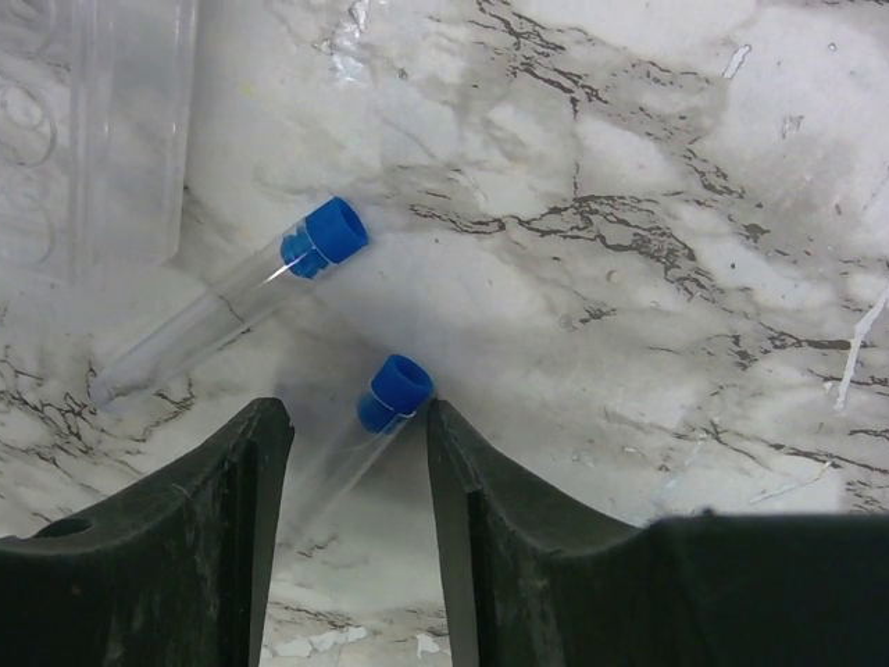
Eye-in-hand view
Input: To head to the tube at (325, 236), should the blue cap at (399, 392) move down or up in the image?
Output: Up
Input: is the tube more than 25 mm across
Output: No
